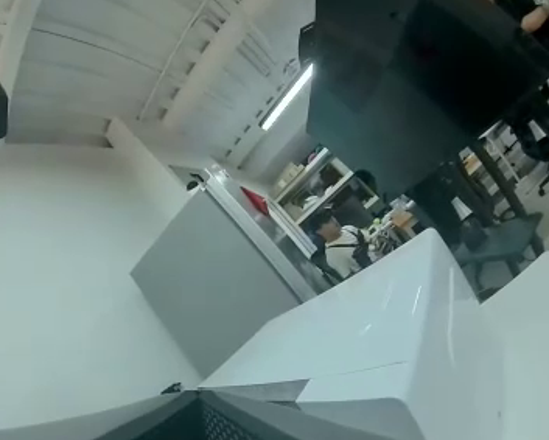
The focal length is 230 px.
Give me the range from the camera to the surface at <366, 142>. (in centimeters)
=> 132.3 cm
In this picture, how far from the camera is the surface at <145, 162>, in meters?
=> 1.616 m
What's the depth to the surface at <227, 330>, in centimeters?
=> 73.3 cm
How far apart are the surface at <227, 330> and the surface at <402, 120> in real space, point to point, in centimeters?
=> 110.3 cm
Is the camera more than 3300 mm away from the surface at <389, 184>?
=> No
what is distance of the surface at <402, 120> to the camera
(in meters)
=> 1.008 m
